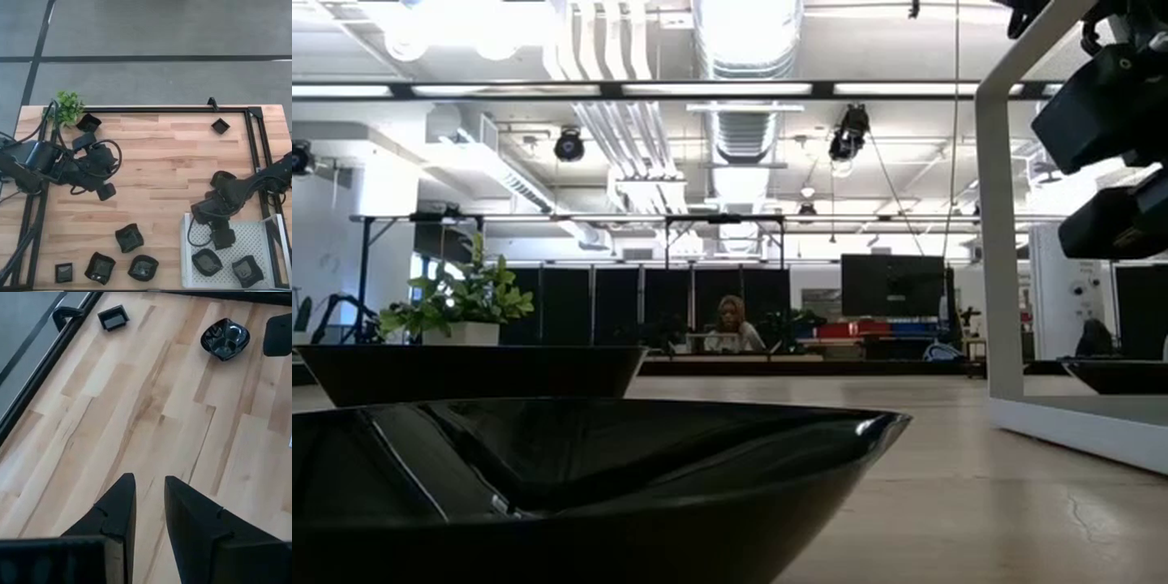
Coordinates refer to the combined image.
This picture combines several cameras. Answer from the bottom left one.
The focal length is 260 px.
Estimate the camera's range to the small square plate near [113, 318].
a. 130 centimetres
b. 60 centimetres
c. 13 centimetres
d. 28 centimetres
b. 60 centimetres
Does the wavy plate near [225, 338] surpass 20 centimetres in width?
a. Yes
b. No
b. No
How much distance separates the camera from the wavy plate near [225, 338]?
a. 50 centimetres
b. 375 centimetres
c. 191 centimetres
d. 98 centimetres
a. 50 centimetres
